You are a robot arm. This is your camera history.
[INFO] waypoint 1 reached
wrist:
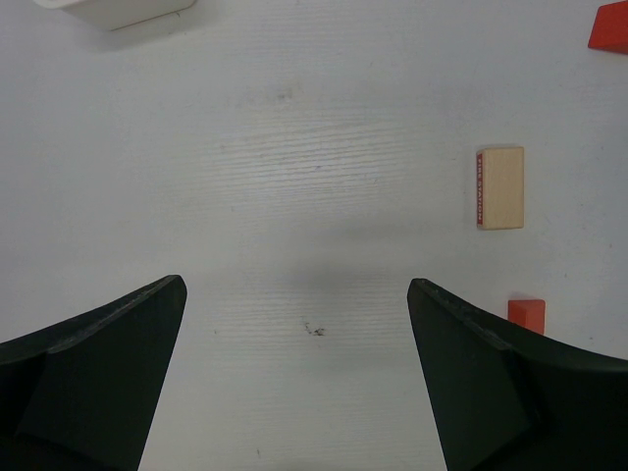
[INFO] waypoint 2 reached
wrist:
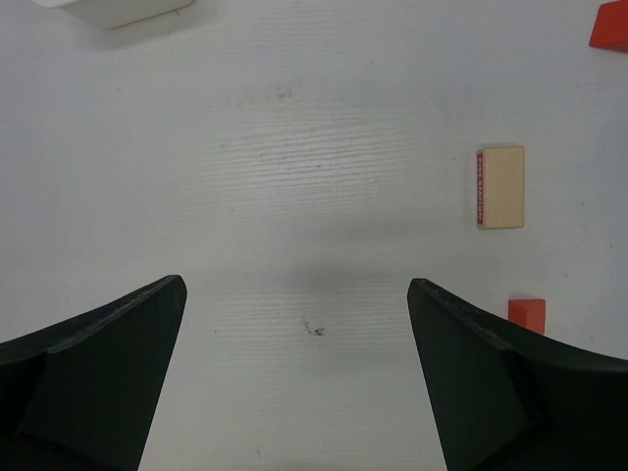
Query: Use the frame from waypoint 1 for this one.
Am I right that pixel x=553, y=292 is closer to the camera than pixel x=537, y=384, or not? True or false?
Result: false
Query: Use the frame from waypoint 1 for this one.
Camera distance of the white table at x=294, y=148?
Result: about 29.5 cm
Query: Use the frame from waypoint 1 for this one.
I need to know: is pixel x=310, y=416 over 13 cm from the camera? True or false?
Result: true
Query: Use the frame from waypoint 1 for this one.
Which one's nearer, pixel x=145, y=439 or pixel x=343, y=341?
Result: pixel x=145, y=439
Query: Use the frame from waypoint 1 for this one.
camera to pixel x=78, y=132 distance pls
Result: about 30.4 cm
